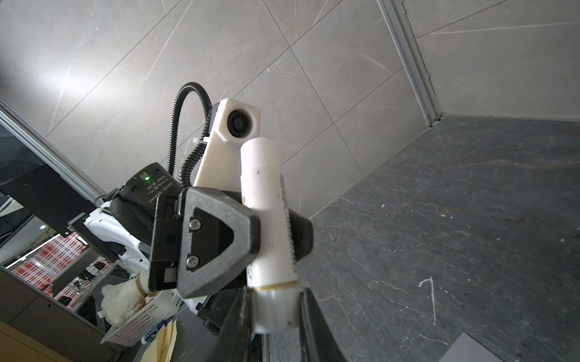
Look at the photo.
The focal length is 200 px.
For a straight-on approach to the white glue stick at (x=266, y=201), what lateral and vertical repositioning does the gripper need first, in m? Tell me briefly. -> Approximately 0.00 m left and 0.03 m up.
